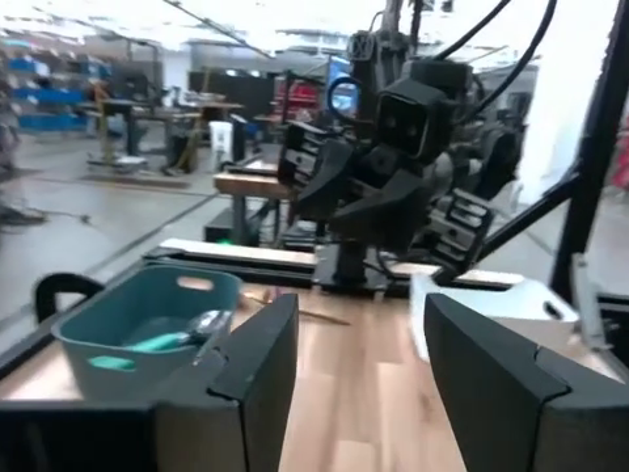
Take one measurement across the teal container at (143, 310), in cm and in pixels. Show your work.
Real span ≈ 21.9 cm
Edges: (74, 374), (229, 276)
Span in the image = sqrt((229 - 74)^2 + (374 - 276)^2) = 183 px
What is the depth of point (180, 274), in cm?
59.4
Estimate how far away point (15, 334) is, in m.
2.091
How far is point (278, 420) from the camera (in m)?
0.081
